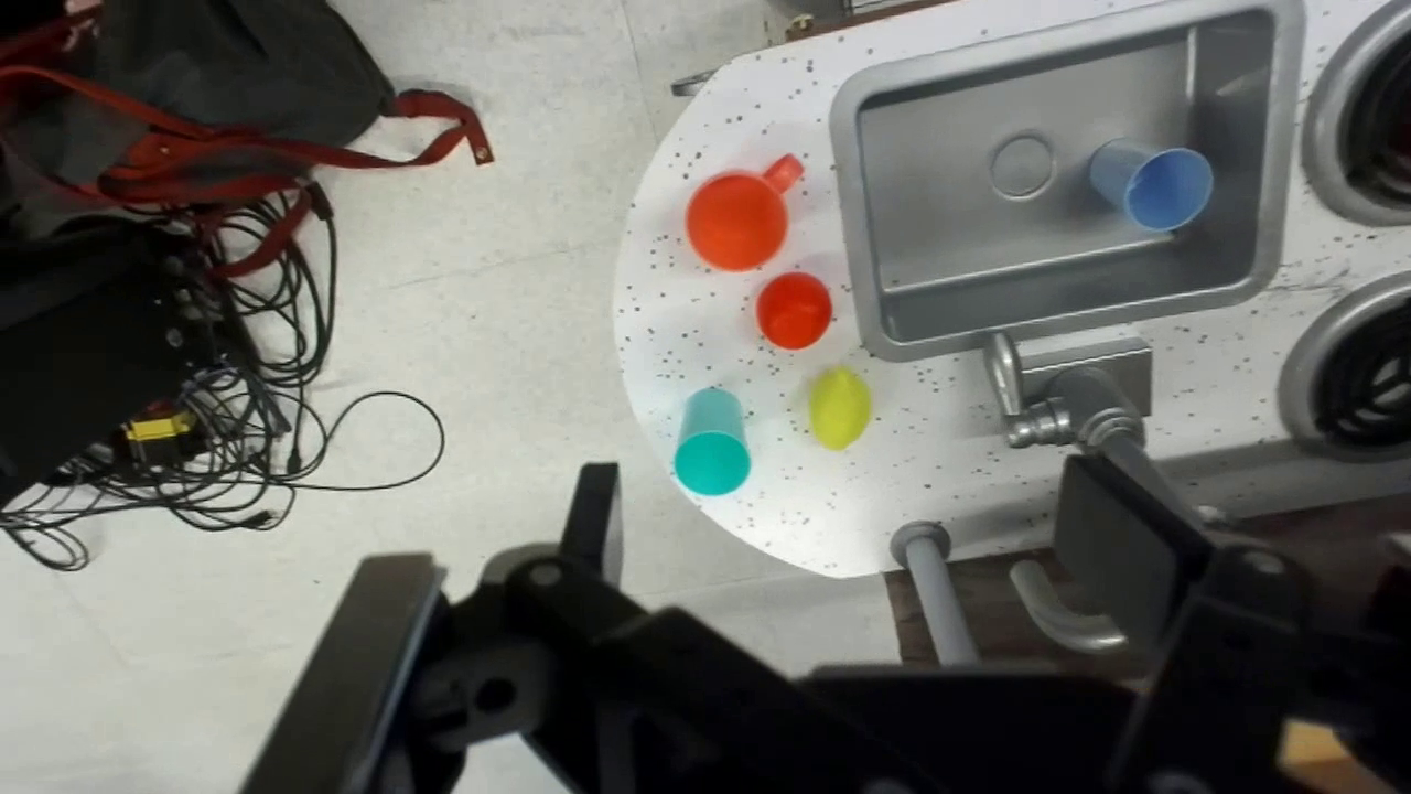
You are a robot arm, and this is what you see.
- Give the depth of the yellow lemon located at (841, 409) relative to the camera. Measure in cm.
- Roughly 51.7 centimetres.
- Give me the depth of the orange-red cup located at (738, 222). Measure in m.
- The orange-red cup located at (738, 222) sits about 0.455 metres away.
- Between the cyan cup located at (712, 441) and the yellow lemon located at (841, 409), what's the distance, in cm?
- approx 9.0 centimetres
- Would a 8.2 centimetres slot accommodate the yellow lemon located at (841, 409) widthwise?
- yes
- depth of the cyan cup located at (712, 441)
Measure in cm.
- It's about 48.8 centimetres away.
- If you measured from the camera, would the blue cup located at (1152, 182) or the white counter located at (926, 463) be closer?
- The blue cup is closer to the camera.
